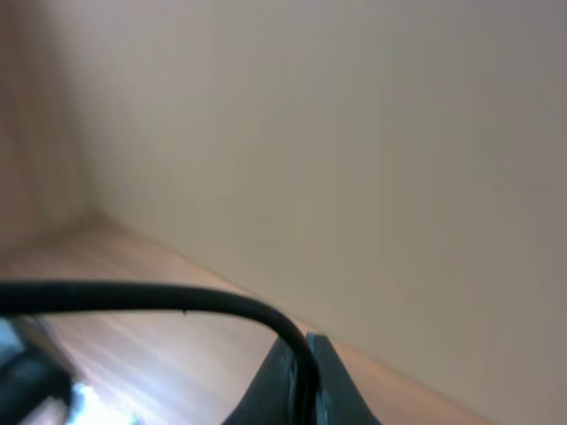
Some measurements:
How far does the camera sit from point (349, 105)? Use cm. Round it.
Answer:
The camera is 44cm from point (349, 105).
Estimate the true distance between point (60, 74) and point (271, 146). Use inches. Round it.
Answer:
Just about 19in.
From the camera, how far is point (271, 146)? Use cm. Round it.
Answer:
Looks like 54cm.
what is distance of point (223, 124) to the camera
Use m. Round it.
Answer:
I'd estimate 0.57m.
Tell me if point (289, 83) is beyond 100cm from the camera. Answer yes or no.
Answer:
No.
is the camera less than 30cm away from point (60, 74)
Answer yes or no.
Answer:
No.
